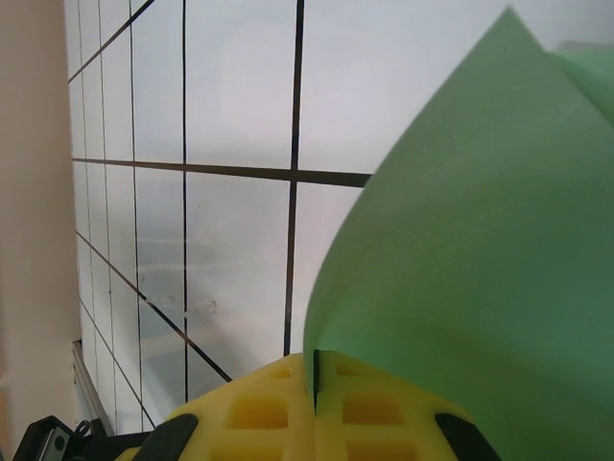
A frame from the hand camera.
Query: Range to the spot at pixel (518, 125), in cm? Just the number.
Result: 6.8
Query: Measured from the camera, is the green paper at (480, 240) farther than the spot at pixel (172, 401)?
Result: No
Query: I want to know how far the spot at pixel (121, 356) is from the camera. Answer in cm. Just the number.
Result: 36.6
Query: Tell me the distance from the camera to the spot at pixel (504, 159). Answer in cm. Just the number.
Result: 7.0
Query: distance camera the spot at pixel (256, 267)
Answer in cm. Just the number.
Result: 15.6
